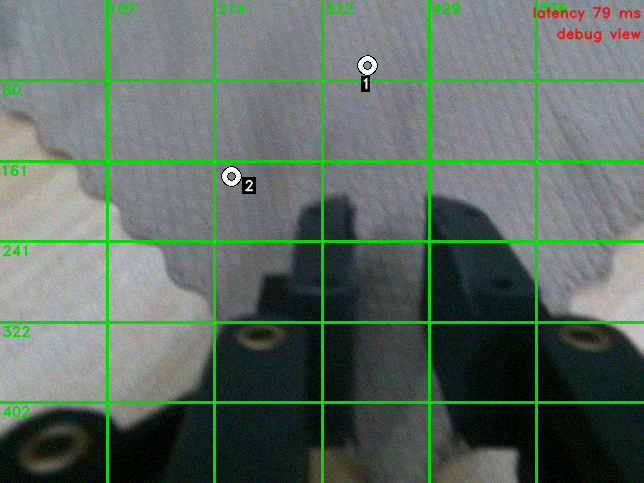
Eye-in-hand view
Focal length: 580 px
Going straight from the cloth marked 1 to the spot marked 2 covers 4.0 cm.
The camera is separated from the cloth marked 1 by 12.7 cm.
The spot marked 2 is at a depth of 12.0 cm.
